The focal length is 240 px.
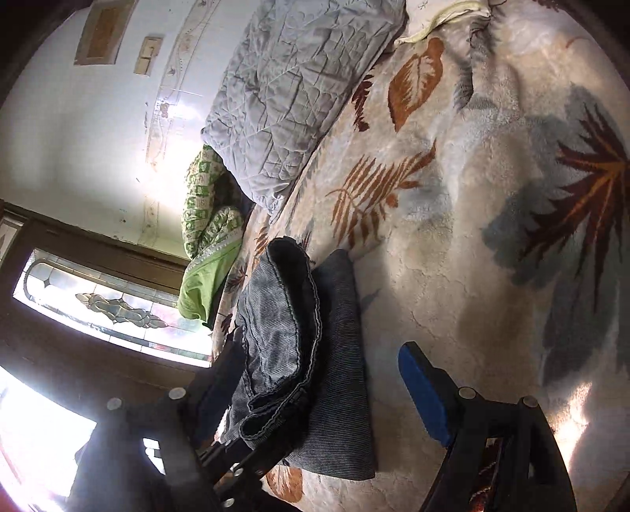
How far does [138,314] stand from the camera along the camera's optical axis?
3.258 ft

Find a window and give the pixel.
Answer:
(110, 303)

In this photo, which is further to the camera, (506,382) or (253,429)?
(253,429)

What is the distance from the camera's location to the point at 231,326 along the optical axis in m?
0.668

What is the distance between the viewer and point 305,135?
1.310ft

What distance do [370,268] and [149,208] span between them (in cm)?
133.5

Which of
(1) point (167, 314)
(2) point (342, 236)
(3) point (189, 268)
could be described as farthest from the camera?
(1) point (167, 314)

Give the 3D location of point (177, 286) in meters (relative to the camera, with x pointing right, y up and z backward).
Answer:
(-0.796, -0.049, -1.192)

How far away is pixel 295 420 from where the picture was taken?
15.6 cm

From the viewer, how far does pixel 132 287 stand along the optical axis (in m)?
1.032

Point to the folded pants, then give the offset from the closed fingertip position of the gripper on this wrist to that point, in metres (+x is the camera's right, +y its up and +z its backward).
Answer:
(299, 355), offset (-0.017, -0.024, -0.055)

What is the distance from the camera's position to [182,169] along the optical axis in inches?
35.07

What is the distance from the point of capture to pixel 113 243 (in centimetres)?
103.3

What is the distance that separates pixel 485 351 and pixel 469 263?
0.163ft

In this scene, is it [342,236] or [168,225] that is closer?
[342,236]

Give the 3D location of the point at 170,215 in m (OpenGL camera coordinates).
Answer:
(-0.817, 0.342, -1.119)

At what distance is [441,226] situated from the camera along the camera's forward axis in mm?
144

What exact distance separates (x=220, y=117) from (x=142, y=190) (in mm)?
793

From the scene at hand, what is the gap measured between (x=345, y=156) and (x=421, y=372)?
318 millimetres
